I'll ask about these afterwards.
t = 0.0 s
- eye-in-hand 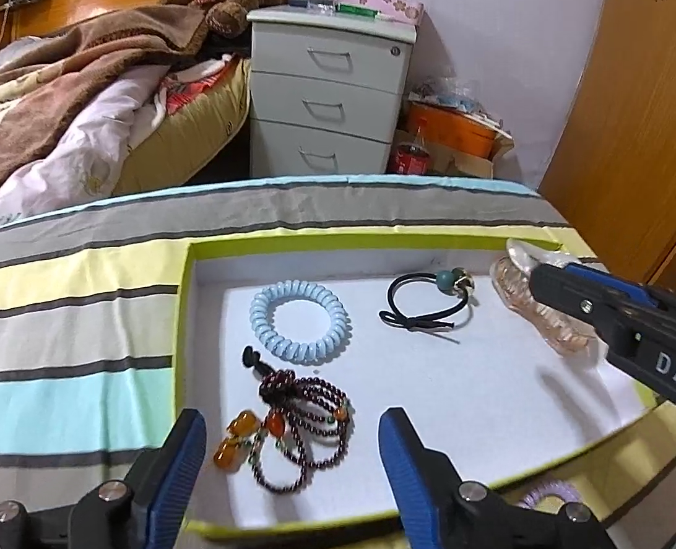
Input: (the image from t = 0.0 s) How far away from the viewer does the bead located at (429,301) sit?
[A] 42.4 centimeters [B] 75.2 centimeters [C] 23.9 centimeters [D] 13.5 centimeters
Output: [C] 23.9 centimeters
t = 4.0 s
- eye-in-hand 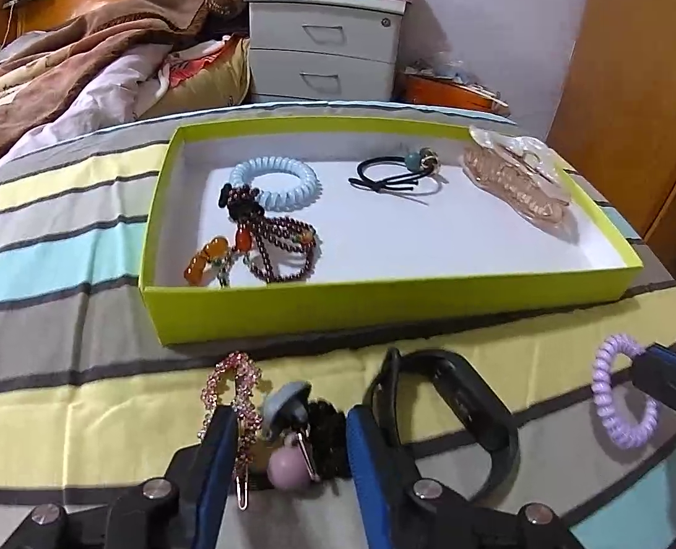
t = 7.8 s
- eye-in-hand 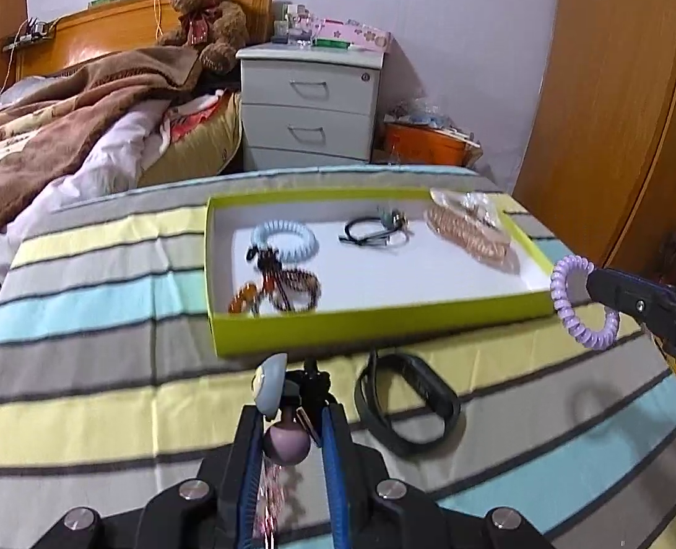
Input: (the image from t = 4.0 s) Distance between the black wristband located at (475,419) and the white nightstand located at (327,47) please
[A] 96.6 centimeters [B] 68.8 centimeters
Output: [A] 96.6 centimeters
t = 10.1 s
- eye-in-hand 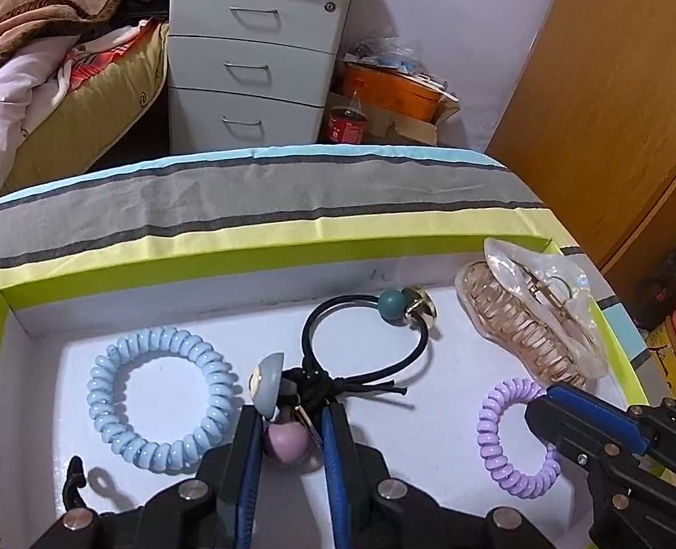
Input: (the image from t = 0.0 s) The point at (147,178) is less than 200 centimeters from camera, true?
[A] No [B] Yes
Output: [B] Yes
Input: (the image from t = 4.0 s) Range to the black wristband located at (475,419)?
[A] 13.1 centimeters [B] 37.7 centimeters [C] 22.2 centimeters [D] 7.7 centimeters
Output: [A] 13.1 centimeters
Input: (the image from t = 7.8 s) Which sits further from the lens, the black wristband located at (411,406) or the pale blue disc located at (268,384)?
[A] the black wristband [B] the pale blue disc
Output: [A] the black wristband
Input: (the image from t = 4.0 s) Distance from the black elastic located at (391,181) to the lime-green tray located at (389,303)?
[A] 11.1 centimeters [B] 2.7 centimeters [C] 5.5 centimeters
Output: [A] 11.1 centimeters
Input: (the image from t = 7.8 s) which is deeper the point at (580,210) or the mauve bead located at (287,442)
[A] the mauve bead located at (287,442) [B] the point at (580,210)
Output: [B] the point at (580,210)
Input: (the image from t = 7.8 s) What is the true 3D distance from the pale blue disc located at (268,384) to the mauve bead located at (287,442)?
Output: 1.9 centimeters
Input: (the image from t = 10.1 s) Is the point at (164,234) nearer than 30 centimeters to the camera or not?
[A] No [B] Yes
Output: [B] Yes
